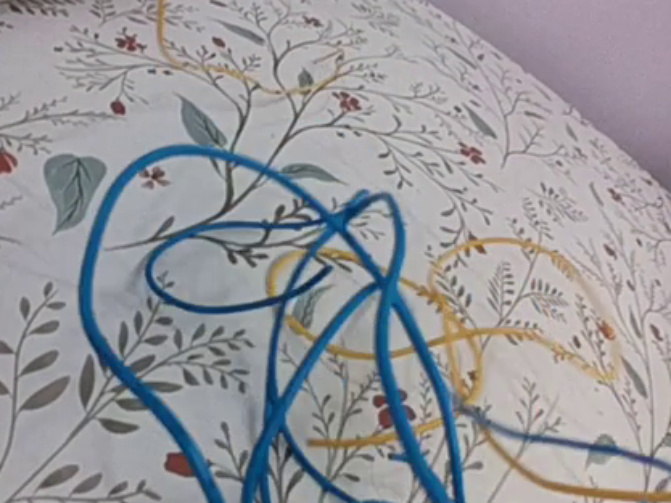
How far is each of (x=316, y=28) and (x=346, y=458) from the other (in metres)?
0.26

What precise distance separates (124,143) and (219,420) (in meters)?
0.10

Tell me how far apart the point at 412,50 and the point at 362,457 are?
1.002ft

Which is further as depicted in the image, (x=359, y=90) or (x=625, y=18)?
(x=625, y=18)

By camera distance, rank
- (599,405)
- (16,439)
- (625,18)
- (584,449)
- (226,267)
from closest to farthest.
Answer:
1. (16,439)
2. (226,267)
3. (584,449)
4. (599,405)
5. (625,18)

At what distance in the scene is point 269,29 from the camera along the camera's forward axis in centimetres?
28.3

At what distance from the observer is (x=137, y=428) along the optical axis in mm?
111

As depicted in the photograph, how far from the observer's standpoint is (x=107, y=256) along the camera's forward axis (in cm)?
13.8

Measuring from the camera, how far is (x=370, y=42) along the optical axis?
0.34m

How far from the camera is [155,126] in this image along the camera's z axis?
18.4 cm

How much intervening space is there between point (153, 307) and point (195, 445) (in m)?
0.04

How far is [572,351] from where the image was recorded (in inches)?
8.36

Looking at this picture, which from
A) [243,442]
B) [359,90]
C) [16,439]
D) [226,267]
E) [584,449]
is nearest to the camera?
[16,439]

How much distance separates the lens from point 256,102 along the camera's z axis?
224 millimetres

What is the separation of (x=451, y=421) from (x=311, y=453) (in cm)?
4.8

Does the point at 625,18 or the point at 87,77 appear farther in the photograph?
the point at 625,18

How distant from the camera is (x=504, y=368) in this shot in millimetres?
184

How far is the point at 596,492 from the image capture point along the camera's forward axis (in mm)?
165

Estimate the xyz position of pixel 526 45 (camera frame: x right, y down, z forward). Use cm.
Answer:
(20.3, -21.8, 53.1)

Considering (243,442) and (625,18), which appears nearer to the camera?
(243,442)

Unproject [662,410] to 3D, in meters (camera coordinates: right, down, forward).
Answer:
(0.155, 0.071, 0.220)

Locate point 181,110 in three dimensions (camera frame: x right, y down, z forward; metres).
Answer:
(-0.057, -0.054, 0.197)

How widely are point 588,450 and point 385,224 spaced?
0.11 m
